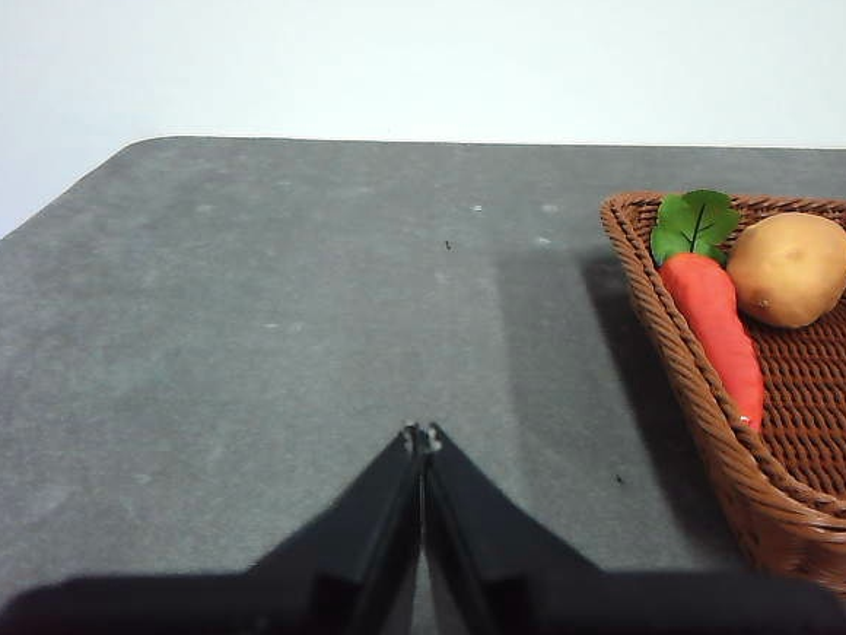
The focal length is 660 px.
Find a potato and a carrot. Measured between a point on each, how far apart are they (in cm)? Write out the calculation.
Potato: at (789, 267), depth: about 36.0 cm
Carrot: at (718, 333), depth: about 33.4 cm
Offset across the image: about 6.1 cm
Depth offset = 36.0 - 33.4 = 2.6 cm
Total distance = sqrt(offset across the image^2 + depth offset^2) = sqrt(6.1^2 + 2.6^2) = 6.6 cm
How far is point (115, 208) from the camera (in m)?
0.555
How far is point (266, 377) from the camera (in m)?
0.358
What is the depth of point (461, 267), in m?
0.474
